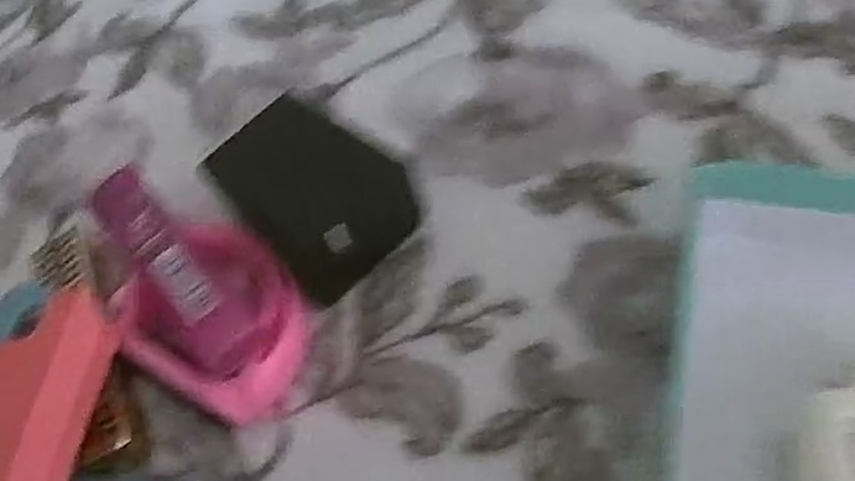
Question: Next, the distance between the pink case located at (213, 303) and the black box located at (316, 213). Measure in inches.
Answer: 1.4 inches

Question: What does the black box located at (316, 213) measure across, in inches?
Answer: 1.6 inches

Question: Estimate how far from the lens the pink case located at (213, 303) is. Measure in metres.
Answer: 0.196 metres

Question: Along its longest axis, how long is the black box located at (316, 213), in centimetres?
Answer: 5.8 centimetres

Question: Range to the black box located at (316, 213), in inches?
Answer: 7.7 inches

